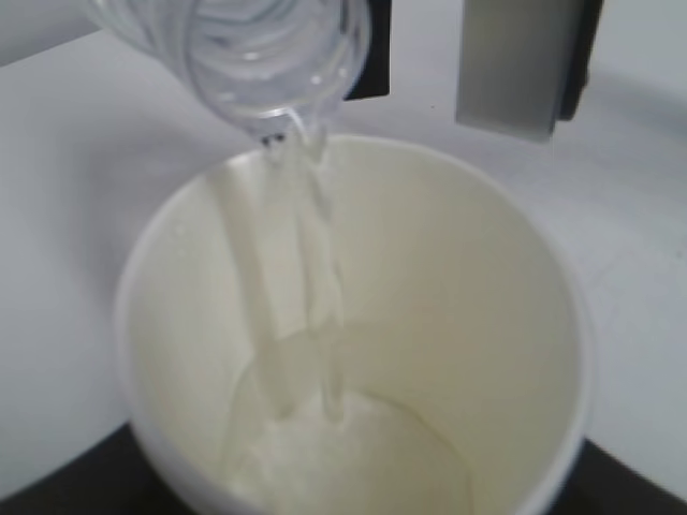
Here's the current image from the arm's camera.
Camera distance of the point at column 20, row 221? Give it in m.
0.268 m
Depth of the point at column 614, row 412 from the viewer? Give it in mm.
215 mm
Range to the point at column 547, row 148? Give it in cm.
33.1 cm
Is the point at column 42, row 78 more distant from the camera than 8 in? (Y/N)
Y
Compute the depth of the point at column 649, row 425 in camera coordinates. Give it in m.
0.212 m
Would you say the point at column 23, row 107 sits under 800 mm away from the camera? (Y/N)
Y
